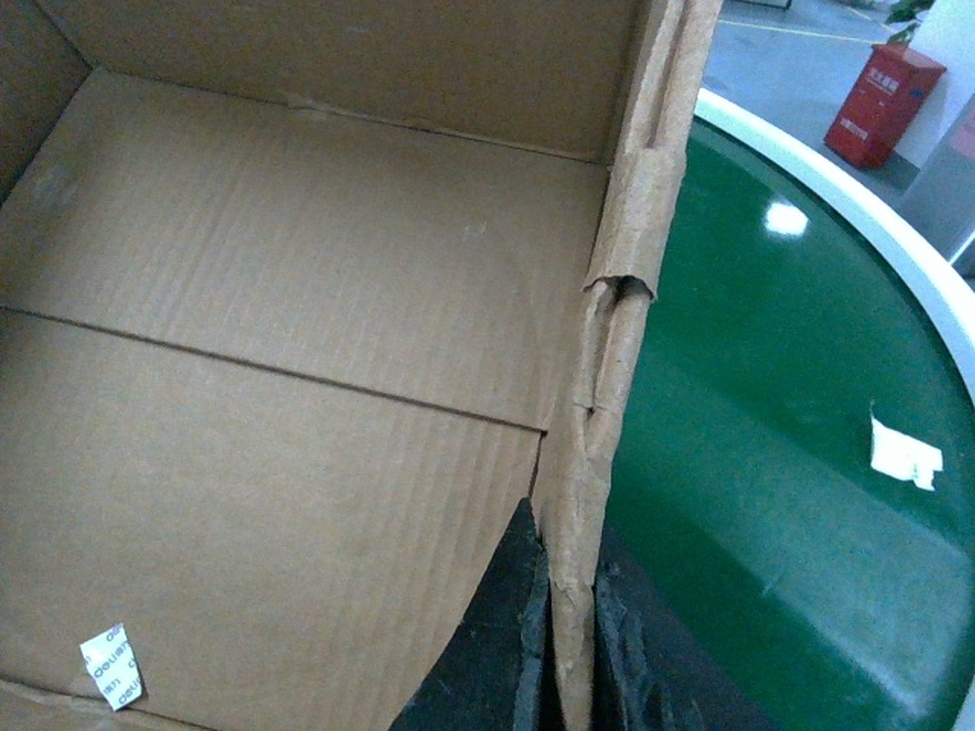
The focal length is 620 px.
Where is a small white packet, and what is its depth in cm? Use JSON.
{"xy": [108, 666], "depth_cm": 24.3}
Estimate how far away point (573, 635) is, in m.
0.07
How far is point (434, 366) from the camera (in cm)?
28.3
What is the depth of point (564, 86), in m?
0.27
